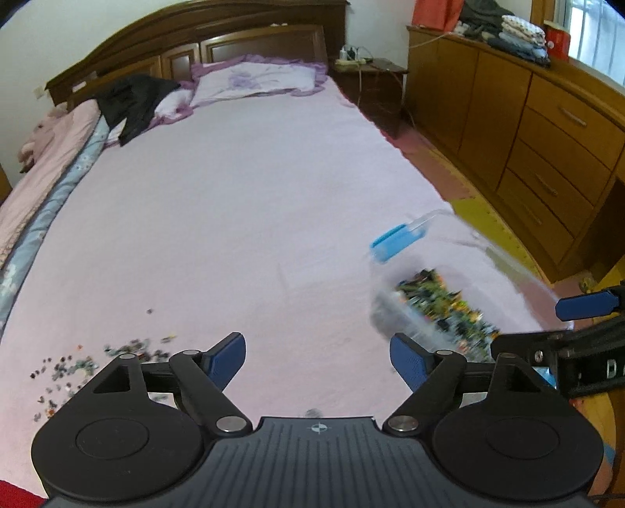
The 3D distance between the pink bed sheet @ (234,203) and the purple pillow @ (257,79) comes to 1.1 m.
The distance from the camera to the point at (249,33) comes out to 1.3 m.
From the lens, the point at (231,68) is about 1.4 m away.
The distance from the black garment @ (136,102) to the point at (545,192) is 2.0 m.
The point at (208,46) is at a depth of 1.3 m.
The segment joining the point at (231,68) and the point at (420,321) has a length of 1.7 m.
